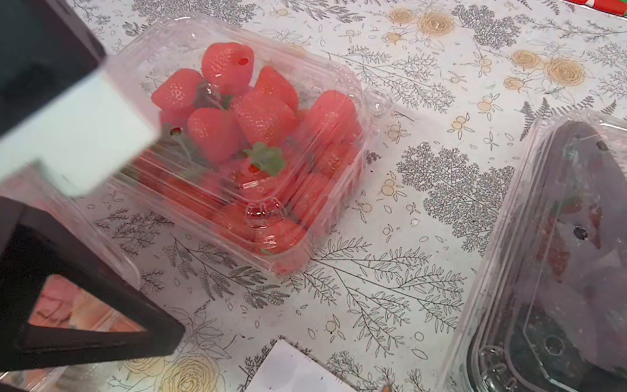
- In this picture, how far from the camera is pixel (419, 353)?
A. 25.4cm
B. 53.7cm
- A
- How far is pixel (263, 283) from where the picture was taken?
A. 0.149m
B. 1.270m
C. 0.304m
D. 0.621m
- C
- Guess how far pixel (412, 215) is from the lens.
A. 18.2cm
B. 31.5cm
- B
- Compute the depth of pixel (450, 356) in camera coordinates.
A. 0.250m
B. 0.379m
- A
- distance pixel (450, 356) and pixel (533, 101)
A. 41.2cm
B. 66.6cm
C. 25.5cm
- C
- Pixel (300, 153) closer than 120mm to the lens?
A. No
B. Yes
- A
